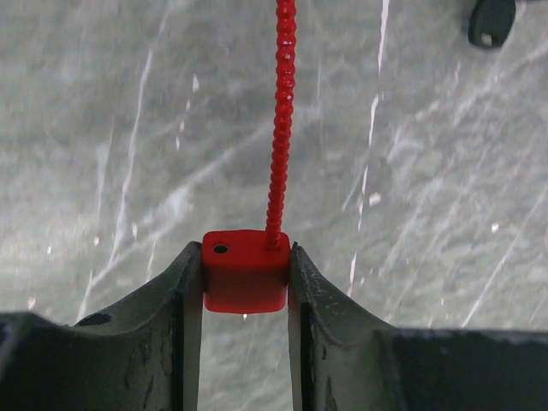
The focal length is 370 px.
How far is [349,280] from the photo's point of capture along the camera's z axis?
25.4 cm

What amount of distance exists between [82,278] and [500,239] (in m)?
0.291

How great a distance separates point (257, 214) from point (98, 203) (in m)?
0.085

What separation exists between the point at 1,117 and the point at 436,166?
240 millimetres

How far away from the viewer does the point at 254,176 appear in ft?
0.675

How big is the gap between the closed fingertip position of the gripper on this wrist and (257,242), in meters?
0.013

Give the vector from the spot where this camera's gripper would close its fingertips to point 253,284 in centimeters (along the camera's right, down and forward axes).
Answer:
(0.2, 1.0, -1.6)

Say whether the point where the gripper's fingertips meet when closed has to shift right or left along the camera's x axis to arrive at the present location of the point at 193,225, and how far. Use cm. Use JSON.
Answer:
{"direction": "left", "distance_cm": 3.6}

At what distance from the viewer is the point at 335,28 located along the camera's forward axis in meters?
0.190

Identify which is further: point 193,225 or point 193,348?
point 193,225

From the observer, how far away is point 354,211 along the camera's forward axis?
234 mm

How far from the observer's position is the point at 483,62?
0.224 meters

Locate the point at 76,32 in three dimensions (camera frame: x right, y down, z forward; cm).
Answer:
(-8.5, -7.5, 15.7)

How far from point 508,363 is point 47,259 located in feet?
0.682

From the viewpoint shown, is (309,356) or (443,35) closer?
(309,356)

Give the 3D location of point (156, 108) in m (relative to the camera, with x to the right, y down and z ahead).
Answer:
(-0.057, -0.047, 0.178)

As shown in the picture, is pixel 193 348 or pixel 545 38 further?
pixel 545 38

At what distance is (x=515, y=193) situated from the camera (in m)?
0.272

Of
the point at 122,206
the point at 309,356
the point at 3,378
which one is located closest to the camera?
the point at 3,378

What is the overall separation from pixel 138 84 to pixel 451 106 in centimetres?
18.2

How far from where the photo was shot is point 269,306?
0.454 feet

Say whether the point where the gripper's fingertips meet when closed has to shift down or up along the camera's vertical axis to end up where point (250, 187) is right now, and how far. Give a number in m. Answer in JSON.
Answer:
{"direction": "up", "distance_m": 0.028}

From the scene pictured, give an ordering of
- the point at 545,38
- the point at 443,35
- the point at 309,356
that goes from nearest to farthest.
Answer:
the point at 309,356 → the point at 443,35 → the point at 545,38

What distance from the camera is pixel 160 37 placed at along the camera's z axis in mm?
168

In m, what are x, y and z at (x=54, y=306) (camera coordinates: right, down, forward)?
(-0.120, 0.055, 0.197)

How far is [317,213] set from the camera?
0.744 ft

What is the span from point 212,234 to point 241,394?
176 millimetres
